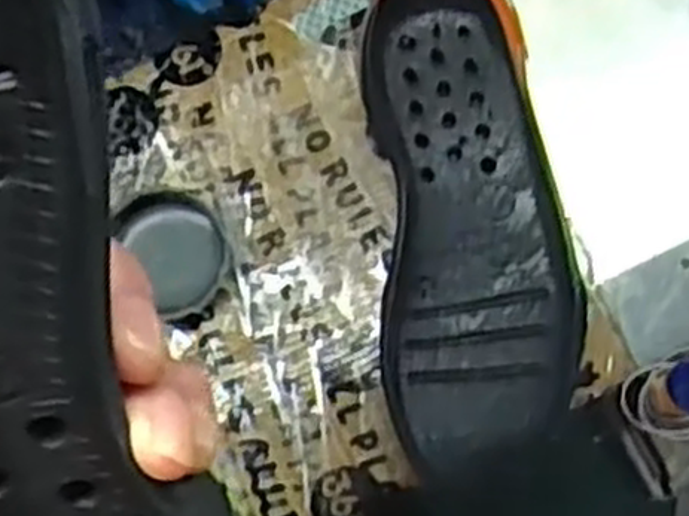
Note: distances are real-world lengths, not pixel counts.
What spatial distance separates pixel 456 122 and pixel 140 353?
361mm

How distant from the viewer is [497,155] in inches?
21.16

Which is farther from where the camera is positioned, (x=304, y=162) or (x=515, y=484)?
(x=515, y=484)

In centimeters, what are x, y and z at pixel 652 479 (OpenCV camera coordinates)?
(16.7, 12.0, 61.4)

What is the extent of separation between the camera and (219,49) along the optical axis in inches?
22.57

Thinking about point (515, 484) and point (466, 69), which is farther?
point (515, 484)

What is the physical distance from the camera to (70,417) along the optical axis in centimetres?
20.6

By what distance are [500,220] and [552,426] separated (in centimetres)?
9.9

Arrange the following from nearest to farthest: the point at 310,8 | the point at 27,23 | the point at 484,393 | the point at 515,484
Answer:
the point at 27,23 → the point at 484,393 → the point at 310,8 → the point at 515,484

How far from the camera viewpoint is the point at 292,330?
54.9cm

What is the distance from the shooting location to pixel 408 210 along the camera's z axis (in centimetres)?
53.2

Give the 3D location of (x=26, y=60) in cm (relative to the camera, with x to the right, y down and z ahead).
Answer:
(-4.7, -2.9, 17.3)

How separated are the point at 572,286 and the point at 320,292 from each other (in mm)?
119

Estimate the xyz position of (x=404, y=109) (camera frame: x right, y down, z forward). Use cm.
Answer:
(2.8, -6.9, 54.2)

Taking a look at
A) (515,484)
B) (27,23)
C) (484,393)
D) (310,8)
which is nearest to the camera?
(27,23)

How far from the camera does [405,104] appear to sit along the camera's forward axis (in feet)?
1.78

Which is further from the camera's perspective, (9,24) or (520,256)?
(520,256)

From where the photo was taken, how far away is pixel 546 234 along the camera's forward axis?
0.53m

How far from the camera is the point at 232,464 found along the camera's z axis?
0.54 metres

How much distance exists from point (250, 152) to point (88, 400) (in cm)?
36.9

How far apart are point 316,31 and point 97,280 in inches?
15.67

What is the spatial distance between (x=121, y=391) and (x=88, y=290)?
21 mm

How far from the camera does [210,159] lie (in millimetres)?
563
